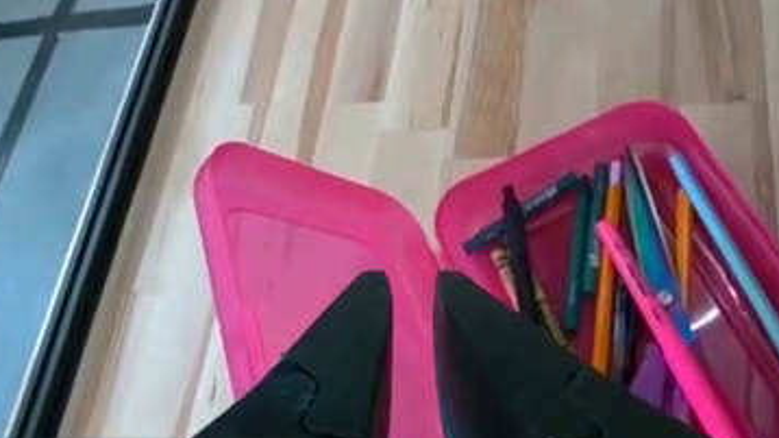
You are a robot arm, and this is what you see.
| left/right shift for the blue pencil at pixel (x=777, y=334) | Right: 17.7 centimetres |
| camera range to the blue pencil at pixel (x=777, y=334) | 31.0 centimetres |
